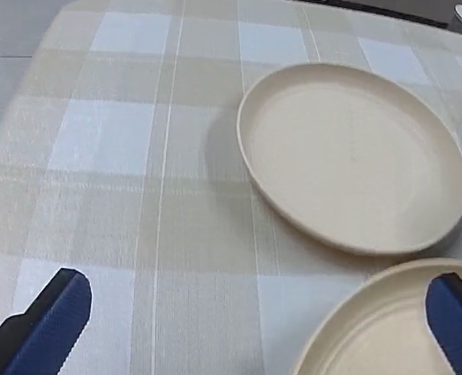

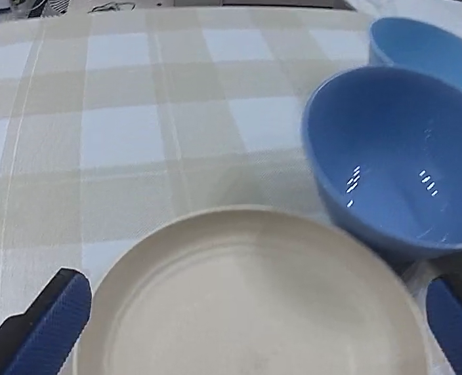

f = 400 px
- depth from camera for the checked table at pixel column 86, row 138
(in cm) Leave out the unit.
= 42.0
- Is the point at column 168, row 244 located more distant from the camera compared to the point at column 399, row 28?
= no
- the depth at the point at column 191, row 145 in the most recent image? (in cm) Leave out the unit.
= 43.2
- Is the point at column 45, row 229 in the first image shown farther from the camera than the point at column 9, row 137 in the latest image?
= no
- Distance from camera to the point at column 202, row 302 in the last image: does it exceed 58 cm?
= no
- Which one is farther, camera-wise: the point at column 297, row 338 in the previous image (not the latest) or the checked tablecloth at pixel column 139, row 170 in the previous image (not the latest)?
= checked tablecloth at pixel column 139, row 170 in the previous image (not the latest)
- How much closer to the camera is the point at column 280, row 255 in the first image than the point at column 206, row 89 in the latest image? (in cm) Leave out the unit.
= 19.3
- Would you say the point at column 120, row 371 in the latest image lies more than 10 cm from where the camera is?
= yes
